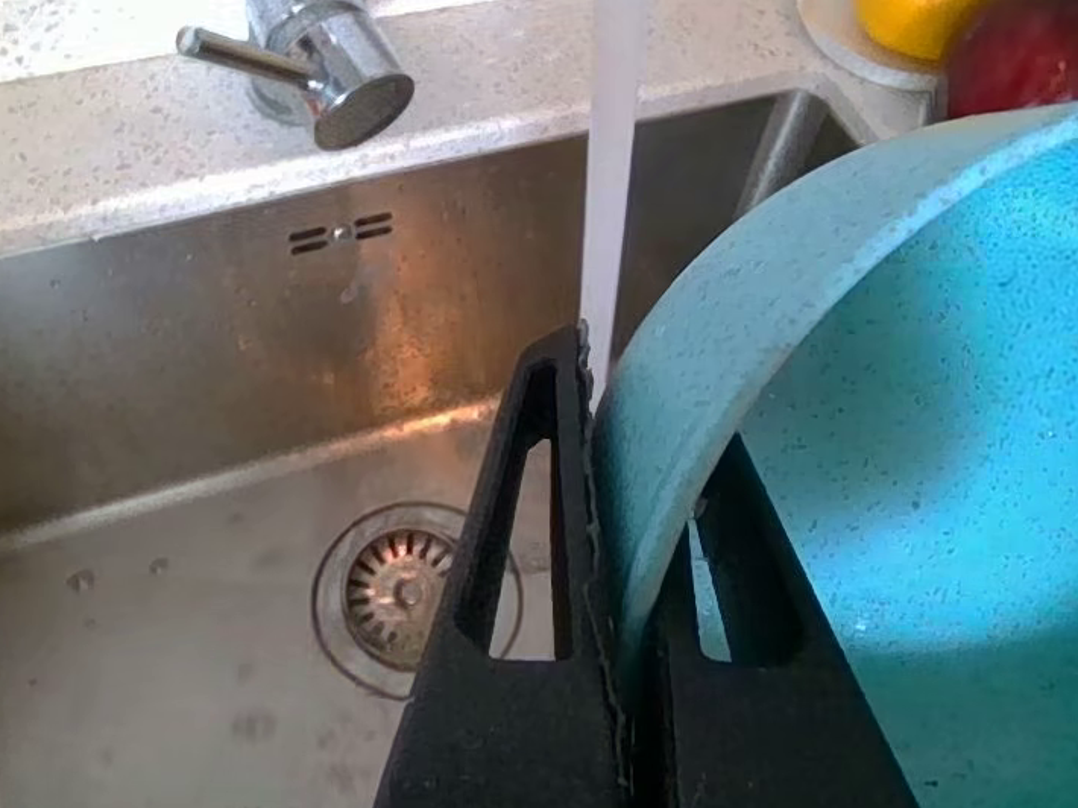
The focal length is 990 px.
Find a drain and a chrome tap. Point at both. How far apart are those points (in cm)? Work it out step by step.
Drain: pixel (389, 556), depth ≈ 55.7 cm
Chrome tap: pixel (315, 58), depth ≈ 36.9 cm
Offset in the image plane ≈ 21.5 cm
Depth offset = 55.7 - 36.9 = 18.8 cm
Straight-line distance = √(offset in the image plane² + depth offset²) = √(21.5² + 18.8²) = 28.6 cm
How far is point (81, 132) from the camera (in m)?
0.427
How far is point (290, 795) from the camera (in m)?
0.484
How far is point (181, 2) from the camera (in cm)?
44.5
